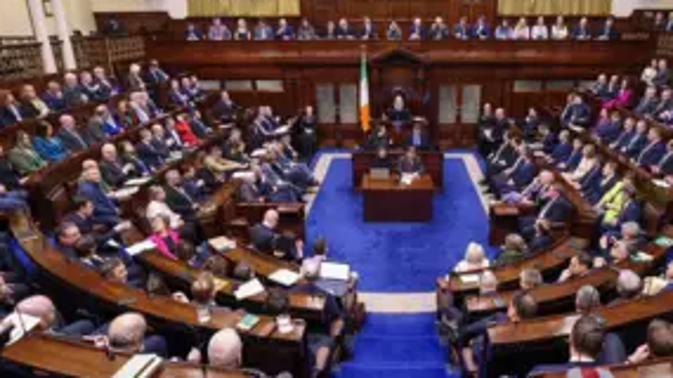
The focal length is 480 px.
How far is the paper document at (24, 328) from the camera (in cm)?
267.2
